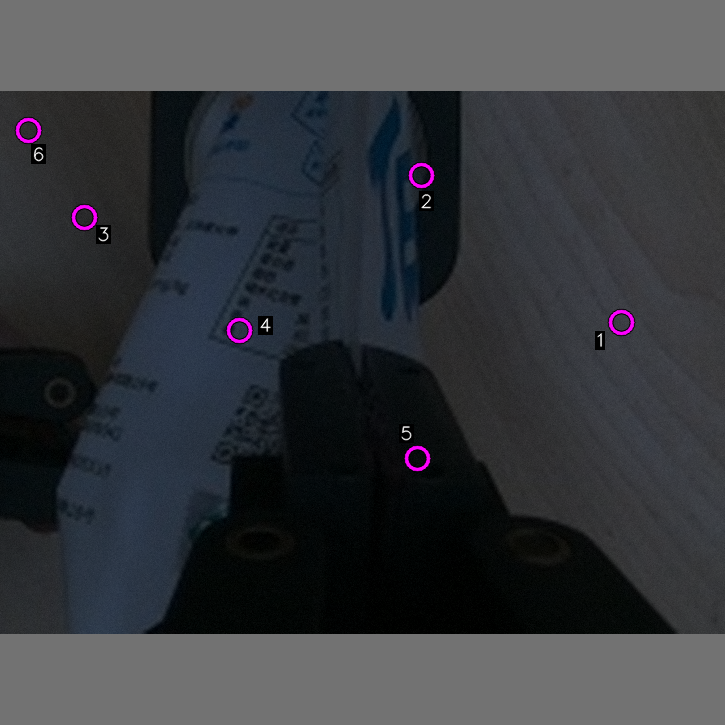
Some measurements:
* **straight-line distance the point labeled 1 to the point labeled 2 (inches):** 4.8
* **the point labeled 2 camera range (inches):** 7.7
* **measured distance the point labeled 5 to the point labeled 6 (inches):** 9.2
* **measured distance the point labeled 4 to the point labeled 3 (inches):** 5.8
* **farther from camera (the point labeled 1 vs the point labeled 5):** point labeled 1
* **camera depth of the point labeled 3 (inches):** 10.5
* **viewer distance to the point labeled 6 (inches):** 10.5
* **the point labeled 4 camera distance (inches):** 5.8
